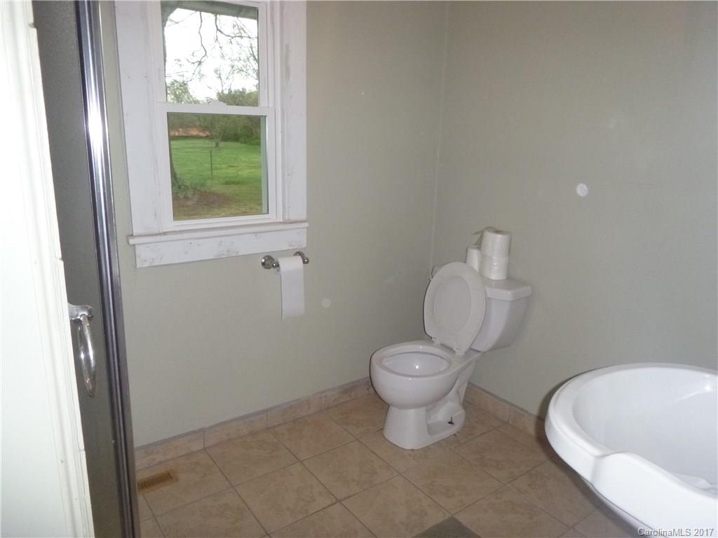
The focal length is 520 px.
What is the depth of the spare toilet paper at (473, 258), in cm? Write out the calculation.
Endpoints: (475, 244), (474, 269)
Actual size ≈ 12.3 cm
Apparent size = sqrt((475 - 474)^2 + (269 - 244)^2) = 25 px
Distance = focal length * actual size / apparent size = 520 * 12.3 / 25 = 255.8 cm
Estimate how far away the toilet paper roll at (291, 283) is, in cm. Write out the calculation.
Endpoints: (290, 256), (295, 317)
Actual size ≈ 27.8 cm
Apparent size = sqrt((295 - 290)^2 + (317 - 256)^2) = 61 px
Distance = focal length * actual size / apparent size = 520 * 27.8 / 61 = 237.0 cm
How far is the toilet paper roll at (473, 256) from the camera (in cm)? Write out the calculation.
Endpoints: (475, 244), (474, 269)
Actual size ≈ 12.3 cm
Apparent size = sqrt((475 - 474)^2 + (269 - 244)^2) = 25 px
Distance = focal length * actual size / apparent size = 520 * 12.3 / 25 = 255.8 cm
